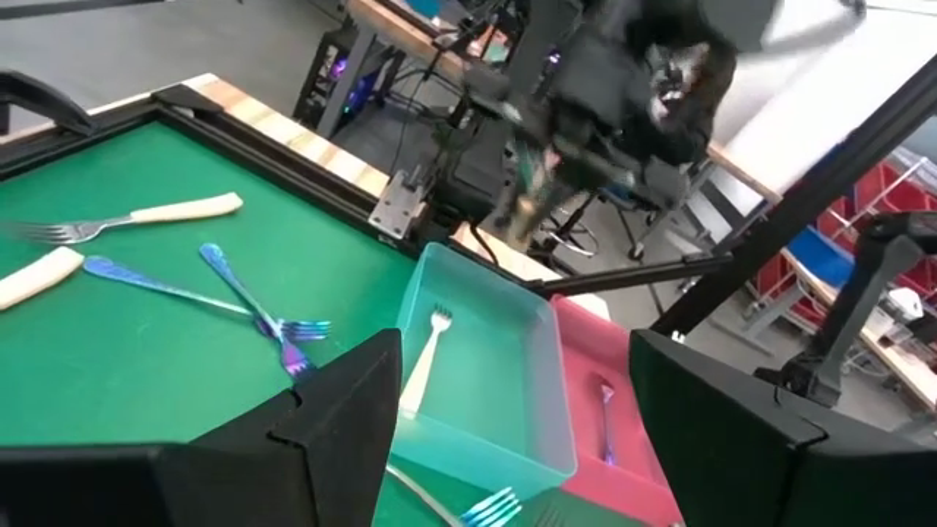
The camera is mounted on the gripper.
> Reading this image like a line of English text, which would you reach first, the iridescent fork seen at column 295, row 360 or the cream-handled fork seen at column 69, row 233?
The cream-handled fork
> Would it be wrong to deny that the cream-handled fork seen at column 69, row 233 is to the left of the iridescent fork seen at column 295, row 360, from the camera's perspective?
Yes
